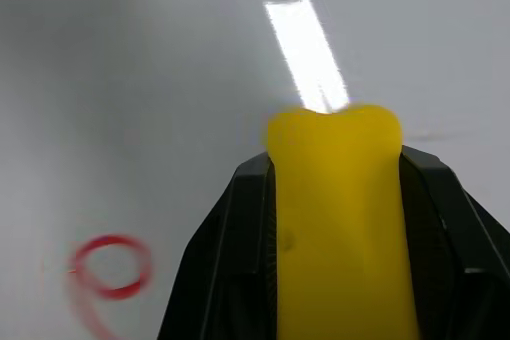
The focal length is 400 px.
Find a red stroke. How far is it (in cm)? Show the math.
Position in the image: (83, 283)
Endpoints: (83, 323), (125, 236)
Apparent size = √((125 − 83)² + (323 − 236)²) = 97 px
Actual size ≈ 3.0 cm
Depth = focal length × actual size ÷ apparent size = 400 × 3.0 ÷ 97 = 12.4 cm
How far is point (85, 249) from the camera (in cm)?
12.7
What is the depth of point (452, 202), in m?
0.069
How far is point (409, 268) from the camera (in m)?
0.076
